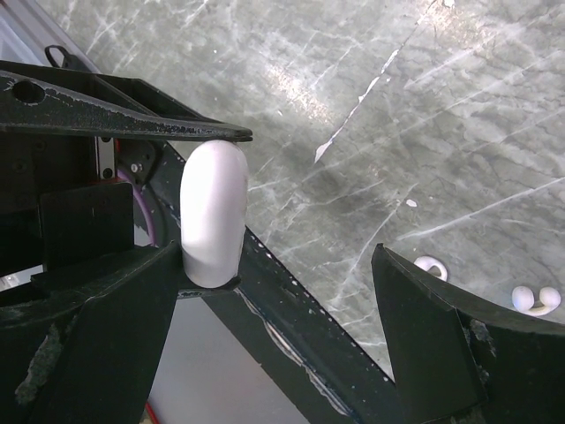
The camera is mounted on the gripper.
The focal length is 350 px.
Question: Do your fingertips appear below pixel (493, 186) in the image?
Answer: Yes.

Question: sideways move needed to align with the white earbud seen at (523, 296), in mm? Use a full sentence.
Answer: With respect to the gripper tips, the lateral displacement of the white earbud seen at (523, 296) is 168 mm right.

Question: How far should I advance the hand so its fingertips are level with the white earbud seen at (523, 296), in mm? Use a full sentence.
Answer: Ignoring sideways offset, the white earbud seen at (523, 296) is ahead of the fingertips along the gripper's pointing direction by 27 mm.

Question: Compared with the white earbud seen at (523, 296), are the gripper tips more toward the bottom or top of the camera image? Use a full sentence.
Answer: The gripper tips are nearer the top of the camera image than the white earbud seen at (523, 296).

